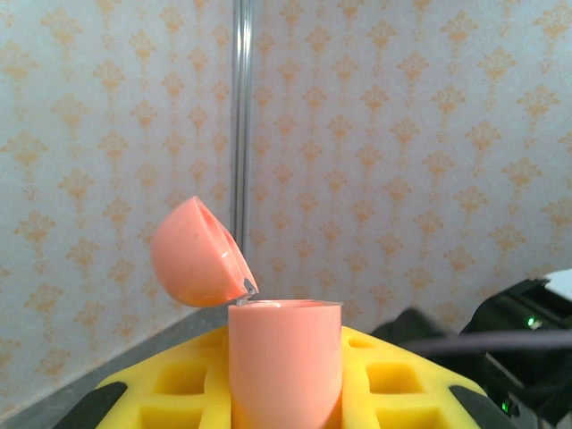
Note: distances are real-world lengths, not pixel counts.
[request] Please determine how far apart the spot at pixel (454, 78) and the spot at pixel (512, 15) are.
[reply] 0.122m.
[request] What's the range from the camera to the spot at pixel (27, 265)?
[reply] 0.553m.
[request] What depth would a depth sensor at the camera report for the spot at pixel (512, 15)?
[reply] 0.587m.
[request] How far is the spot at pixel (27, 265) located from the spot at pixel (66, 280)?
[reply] 0.072m.
